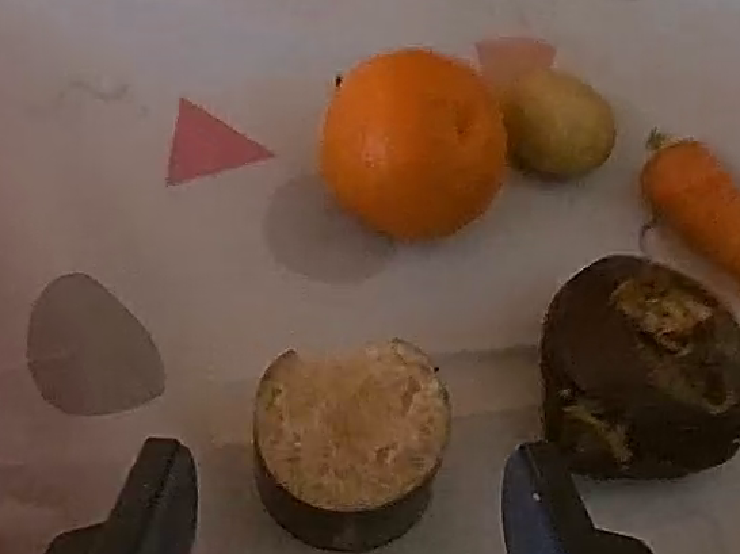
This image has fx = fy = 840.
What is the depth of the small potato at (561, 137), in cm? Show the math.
Physical size ≈ 2.8 cm
Opposite edges: (550, 67), (569, 180)
Apparent size = sqrt((569 - 550)^2 + (180 - 67)^2) = 115 px
Distance = focal length * physical size / apparent size = 840 * 2.8 / 115 = 20.5 cm
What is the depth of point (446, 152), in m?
0.166
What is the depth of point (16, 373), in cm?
14.9
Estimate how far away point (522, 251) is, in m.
0.187
